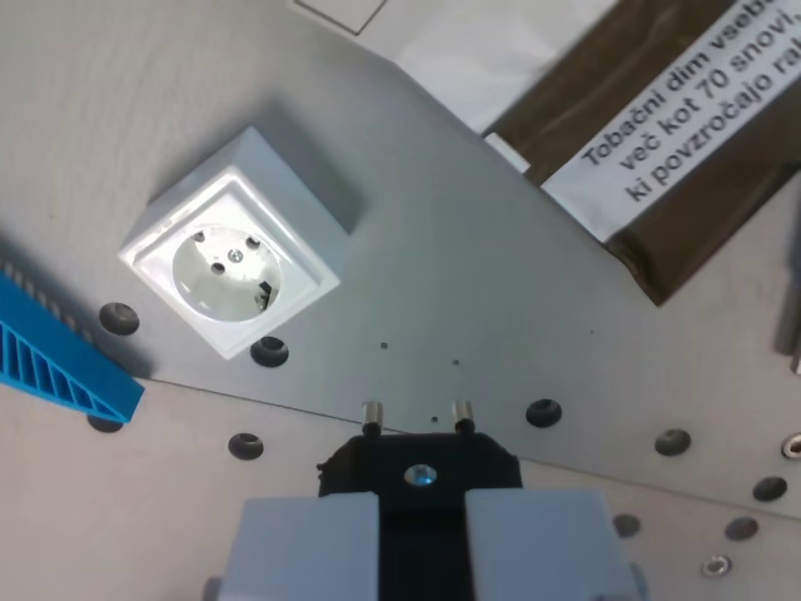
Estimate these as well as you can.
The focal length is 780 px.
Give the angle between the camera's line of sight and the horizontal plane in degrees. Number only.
62
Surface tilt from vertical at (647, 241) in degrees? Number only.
73
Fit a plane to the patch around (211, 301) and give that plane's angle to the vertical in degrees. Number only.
24
